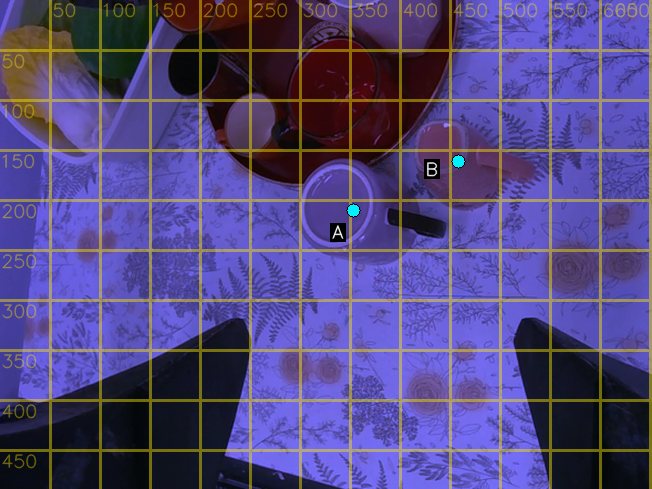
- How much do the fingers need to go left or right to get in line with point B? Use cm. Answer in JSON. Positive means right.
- {"right_cm": 5.7}
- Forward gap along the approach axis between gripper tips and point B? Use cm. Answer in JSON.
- {"value_cm": 21.3}
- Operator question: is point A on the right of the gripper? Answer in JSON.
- {"value": false}
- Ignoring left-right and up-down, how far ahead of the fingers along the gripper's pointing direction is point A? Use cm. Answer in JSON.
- {"value_cm": 20.8}
